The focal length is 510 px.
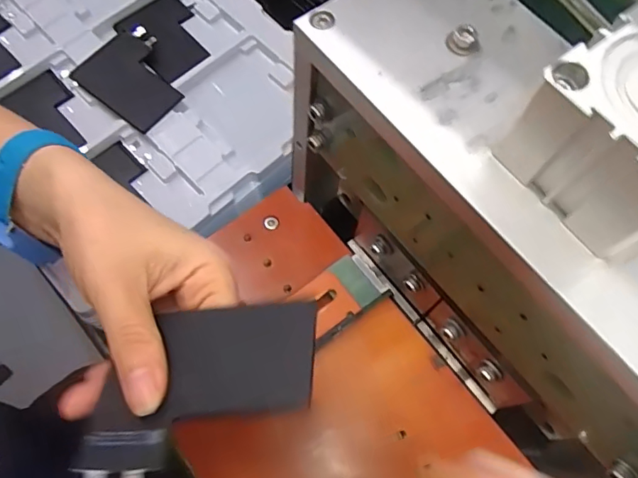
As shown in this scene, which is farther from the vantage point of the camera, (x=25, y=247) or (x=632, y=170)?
(x=25, y=247)

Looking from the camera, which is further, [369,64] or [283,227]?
[283,227]

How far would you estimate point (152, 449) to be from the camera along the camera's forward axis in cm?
18.1

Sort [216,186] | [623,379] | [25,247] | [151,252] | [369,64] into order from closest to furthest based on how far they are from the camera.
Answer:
[623,379]
[369,64]
[151,252]
[25,247]
[216,186]

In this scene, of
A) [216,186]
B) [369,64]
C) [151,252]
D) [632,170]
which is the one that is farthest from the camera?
[216,186]

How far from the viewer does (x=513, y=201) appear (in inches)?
7.01

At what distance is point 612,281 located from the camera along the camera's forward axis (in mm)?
168

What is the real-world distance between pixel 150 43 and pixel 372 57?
314 millimetres

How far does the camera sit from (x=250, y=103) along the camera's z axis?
0.423 metres

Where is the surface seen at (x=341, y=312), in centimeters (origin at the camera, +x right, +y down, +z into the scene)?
(1.2, 4.0, 28.2)

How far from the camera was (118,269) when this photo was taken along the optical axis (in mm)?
210

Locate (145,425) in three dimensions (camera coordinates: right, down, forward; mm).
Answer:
(-64, 69, 187)

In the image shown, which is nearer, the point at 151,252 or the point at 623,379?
the point at 623,379

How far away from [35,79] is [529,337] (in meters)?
0.441

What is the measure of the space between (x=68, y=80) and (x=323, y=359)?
1.107 ft

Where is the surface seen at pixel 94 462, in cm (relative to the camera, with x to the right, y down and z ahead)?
(-8.1, 8.1, 18.2)

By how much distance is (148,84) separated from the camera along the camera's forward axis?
0.419 m

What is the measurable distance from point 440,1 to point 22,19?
1.380 feet

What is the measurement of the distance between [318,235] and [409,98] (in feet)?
0.452

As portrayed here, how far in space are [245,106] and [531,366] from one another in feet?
0.992

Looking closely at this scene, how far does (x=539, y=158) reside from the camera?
6.50 inches

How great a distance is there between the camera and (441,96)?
0.190 metres

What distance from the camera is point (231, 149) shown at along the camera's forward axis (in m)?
0.408
